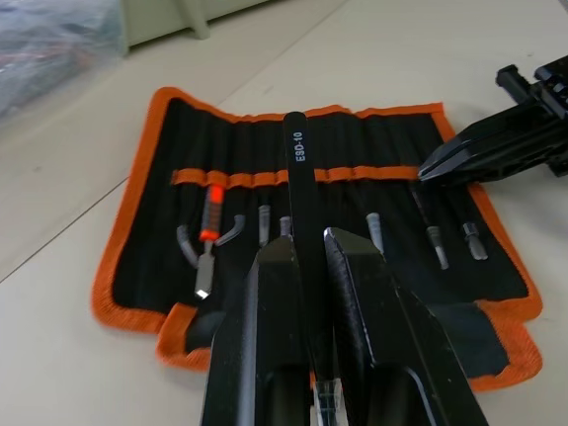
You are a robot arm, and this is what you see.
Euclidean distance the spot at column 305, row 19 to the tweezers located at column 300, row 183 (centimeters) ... 35.2
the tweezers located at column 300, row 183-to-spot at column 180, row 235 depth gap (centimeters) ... 10.7
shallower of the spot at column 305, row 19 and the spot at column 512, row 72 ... spot at column 512, row 72
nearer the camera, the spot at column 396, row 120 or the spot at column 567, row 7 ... spot at column 567, row 7
